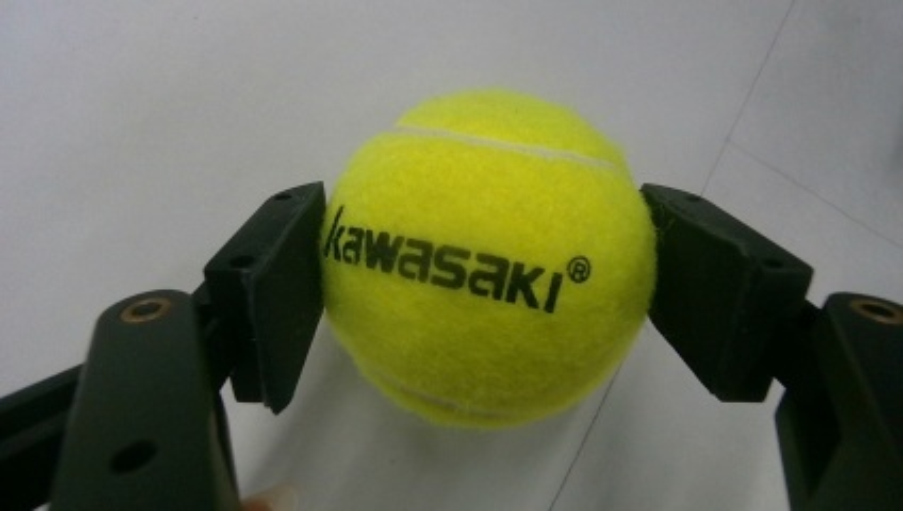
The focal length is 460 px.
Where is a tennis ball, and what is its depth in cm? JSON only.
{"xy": [486, 241], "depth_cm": 7.8}
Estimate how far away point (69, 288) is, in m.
0.112
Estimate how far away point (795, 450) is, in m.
0.071
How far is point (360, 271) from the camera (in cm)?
8.5
